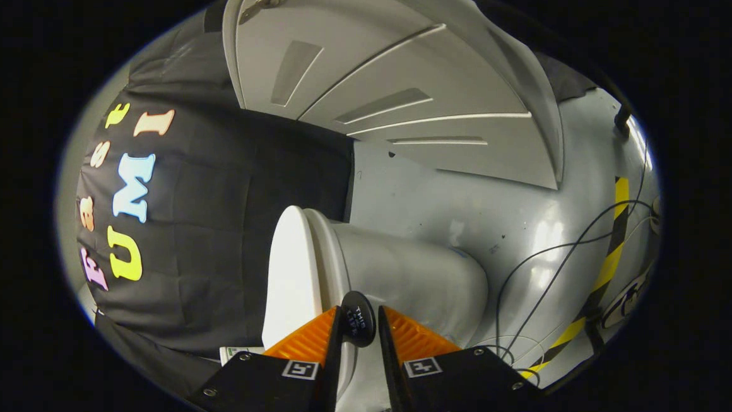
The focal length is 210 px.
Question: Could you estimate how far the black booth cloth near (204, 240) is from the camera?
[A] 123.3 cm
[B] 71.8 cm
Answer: B

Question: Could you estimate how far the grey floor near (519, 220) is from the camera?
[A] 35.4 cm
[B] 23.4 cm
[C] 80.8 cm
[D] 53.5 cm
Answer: A

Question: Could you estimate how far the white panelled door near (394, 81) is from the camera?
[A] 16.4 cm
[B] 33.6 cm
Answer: A

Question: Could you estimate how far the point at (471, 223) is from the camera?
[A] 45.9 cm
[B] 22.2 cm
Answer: A

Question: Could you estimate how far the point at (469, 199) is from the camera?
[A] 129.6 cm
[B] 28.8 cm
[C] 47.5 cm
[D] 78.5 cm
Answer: C

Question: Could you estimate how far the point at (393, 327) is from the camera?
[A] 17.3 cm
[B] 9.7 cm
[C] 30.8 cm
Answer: B

